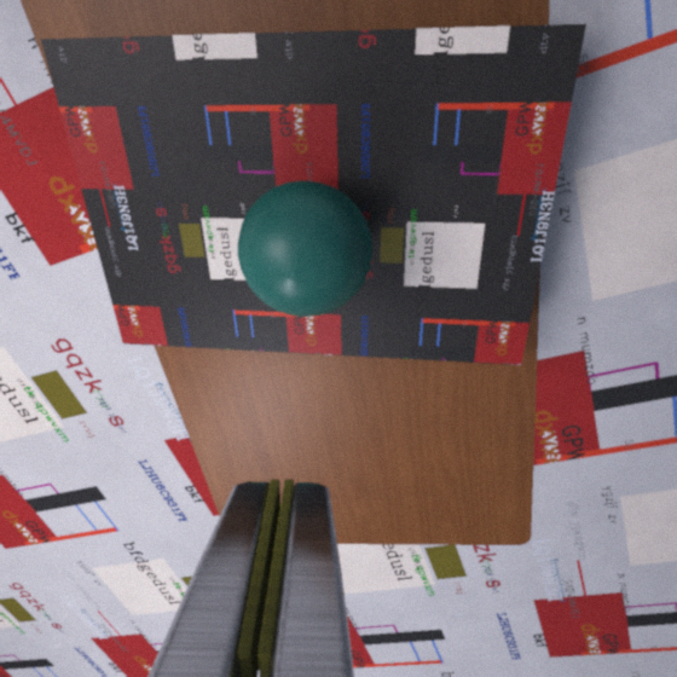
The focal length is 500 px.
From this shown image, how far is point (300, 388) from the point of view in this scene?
32.6 cm

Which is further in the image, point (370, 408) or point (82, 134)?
point (370, 408)

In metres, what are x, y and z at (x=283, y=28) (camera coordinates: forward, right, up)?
(0.227, -0.025, 0.140)

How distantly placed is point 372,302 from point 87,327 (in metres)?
0.193

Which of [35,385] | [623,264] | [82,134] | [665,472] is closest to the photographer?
[82,134]

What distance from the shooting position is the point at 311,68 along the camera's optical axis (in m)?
0.205

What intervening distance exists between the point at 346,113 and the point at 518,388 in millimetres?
188

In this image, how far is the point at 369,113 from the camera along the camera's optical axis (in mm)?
211

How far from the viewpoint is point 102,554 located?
44.8cm

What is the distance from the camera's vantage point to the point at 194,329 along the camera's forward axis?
27.6 cm

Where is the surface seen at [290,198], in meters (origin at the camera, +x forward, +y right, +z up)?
(0.191, -0.018, 0.053)

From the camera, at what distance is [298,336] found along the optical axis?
27.0 cm

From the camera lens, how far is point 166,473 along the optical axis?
384 mm

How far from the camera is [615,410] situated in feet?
0.996

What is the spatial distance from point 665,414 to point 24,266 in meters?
0.398

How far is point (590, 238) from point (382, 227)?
0.359ft
